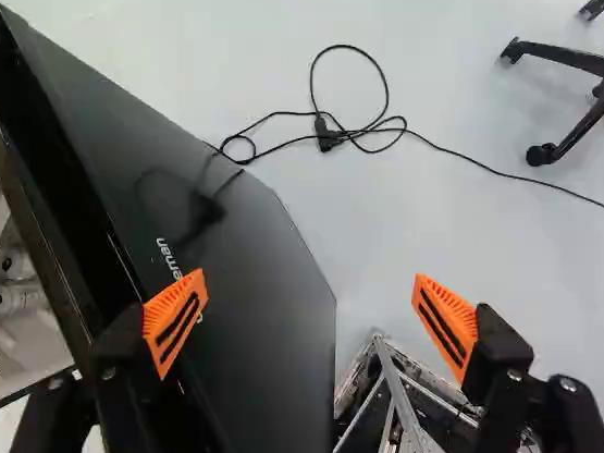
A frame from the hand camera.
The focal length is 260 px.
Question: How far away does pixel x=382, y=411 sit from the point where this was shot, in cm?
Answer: Maybe 56.3 centimetres.

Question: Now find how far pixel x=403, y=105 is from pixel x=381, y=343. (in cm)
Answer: Just about 79.8 centimetres.

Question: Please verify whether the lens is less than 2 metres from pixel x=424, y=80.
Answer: yes

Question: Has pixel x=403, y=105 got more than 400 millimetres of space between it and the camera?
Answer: yes

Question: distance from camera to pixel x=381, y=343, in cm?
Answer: The camera is 73.3 centimetres from pixel x=381, y=343.

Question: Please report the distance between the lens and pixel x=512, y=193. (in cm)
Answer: 85.8 centimetres.

